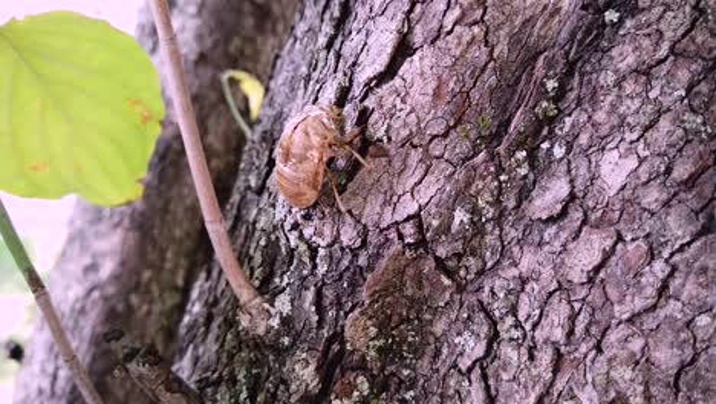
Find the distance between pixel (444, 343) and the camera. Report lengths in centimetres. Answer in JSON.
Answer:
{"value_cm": 29.2}
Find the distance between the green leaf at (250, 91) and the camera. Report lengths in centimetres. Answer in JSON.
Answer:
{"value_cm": 40.7}
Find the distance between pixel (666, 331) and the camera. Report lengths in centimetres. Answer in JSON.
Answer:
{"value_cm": 27.0}
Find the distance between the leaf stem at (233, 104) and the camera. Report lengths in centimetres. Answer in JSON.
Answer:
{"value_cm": 40.8}
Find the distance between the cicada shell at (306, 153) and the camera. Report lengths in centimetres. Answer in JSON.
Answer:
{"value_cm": 30.2}
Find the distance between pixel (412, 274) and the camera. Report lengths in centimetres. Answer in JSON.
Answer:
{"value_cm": 29.4}
